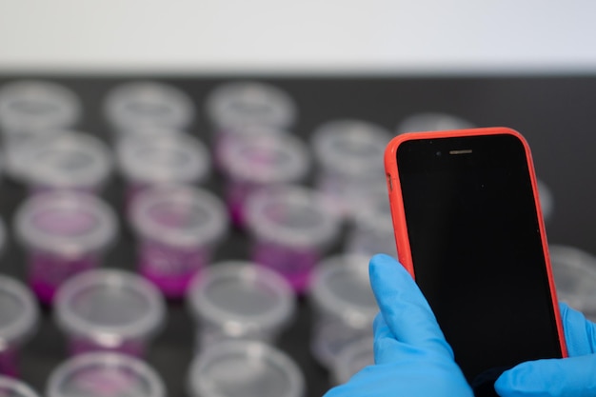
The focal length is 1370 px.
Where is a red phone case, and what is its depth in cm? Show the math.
Position in the image: (400, 203)
Opposite edges: (388, 146), (566, 346)
Size in the image = √((566 - 388)² + (346 - 146)²) = 268 px
Real size ≈ 12.8 cm
Depth = focal length × real size / size in the image = 1370 × 12.8 / 268 = 65.4 cm
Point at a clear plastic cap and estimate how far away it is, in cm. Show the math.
Position in the image: (109, 306)
Opposite edges: (54, 302), (165, 309)
Size in the image = √((165 - 54)² + (309 - 302)²) = 111 px
Real size ≈ 7.2 cm
Depth = focal length × real size / size in the image = 1370 × 7.2 / 111 = 88.9 cm
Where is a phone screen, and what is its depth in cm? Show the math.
Position in the image: (479, 250)
Opposite edges: (450, 138), (509, 367)
Size in the image = √((509 - 450)² + (367 - 138)²) = 236 px
Real size ≈ 11.6 cm
Depth = focal length × real size / size in the image = 1370 × 11.6 / 236 = 67.3 cm
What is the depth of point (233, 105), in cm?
113.6
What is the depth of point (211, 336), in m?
0.900
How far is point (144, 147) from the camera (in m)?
1.050
